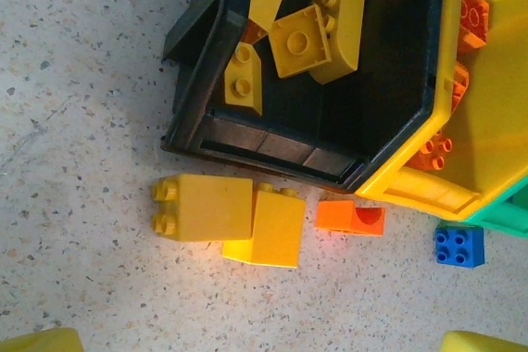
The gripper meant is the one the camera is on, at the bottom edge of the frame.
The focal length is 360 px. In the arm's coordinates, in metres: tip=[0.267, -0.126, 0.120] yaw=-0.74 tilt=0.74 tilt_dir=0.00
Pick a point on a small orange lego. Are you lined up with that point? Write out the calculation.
Small orange lego: pixel (341, 216)
Going straight down, the gripper lands at: (141, 281)
Error right in the image ≈ 0.117 m
Error up in the image ≈ 0.034 m
Image right, in the arm's axes = (cos(yaw), sin(yaw)) = (cos(-0.74), sin(-0.74)) = (0.738, -0.674)
Image up, in the arm's axes = (-sin(yaw), cos(yaw)) = (0.674, 0.738)
Move = error right * image right + error up * image up = 0.117 * (0.738, -0.674) + 0.034 * (0.674, 0.738) = (0.109, -0.054) m
Target = tip + move = (0.267, -0.126) + (0.109, -0.054) = (0.376, -0.180) m
Length of the move = sqrt(0.109^2 + (-0.054)^2) = 0.122 m
Lined up (within 0.02 m)? 0.122 >= 0.02, so no
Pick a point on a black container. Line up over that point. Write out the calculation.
Black container: pixel (358, 137)
Going straight down, the gripper lands at: (141, 281)
Error right in the image ≈ 0.113 m
Error up in the image ≈ 0.080 m
Image right, in the arm's axes = (cos(yaw), sin(yaw)) = (cos(-0.74), sin(-0.74)) = (0.738, -0.674)
Image up, in the arm's axes = (-sin(yaw), cos(yaw)) = (0.674, 0.738)
Move = error right * image right + error up * image up = 0.113 * (0.738, -0.674) + 0.080 * (0.674, 0.738) = (0.137, -0.017) m
Target = tip + move = (0.267, -0.126) + (0.137, -0.017) = (0.404, -0.143) m
Length of the move = sqrt(0.137^2 + (-0.017)^2) = 0.138 m
Already lined up (within 0.02 m)? 0.138 >= 0.02, so no
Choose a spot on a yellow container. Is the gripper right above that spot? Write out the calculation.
Yellow container: pixel (493, 128)
Going straight down, the gripper lands at: (141, 281)
Error right in the image ≈ 0.239 m
Error up in the image ≈ 0.098 m
Image right, in the arm's axes = (cos(yaw), sin(yaw)) = (cos(-0.74), sin(-0.74)) = (0.738, -0.674)
Image up, in the arm's axes = (-sin(yaw), cos(yaw)) = (0.674, 0.738)
Move = error right * image right + error up * image up = 0.239 * (0.738, -0.674) + 0.098 * (0.674, 0.738) = (0.242, -0.089) m
Target = tip + move = (0.267, -0.126) + (0.242, -0.089) = (0.509, -0.215) m
Length of the move = sqrt(0.242^2 + (-0.089)^2) = 0.258 m
Lined up (within 0.02 m)? 0.258 >= 0.02, so no
